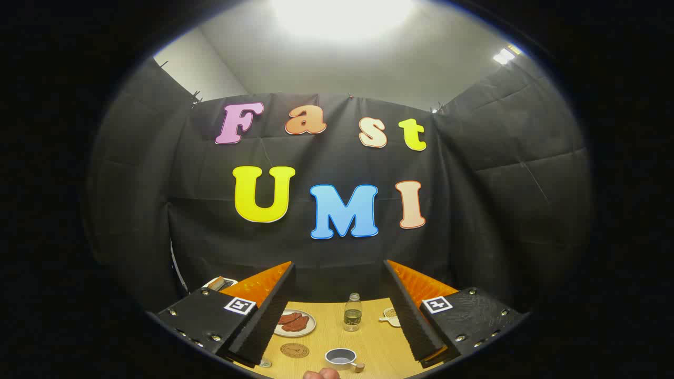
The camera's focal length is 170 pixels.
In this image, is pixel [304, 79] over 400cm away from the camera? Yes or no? No
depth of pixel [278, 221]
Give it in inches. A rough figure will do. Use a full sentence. The distance between the lens and pixel [278, 221] is 30in.
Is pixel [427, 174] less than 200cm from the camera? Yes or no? Yes
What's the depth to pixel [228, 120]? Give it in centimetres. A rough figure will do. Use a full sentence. The estimated depth of pixel [228, 120] from the camera is 76cm.
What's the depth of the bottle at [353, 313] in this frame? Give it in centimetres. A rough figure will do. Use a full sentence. Looking through the camera, the bottle at [353, 313] is about 41cm away.
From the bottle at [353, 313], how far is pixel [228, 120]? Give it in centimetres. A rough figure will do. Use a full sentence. The actual distance between the bottle at [353, 313] and pixel [228, 120] is close to 122cm.
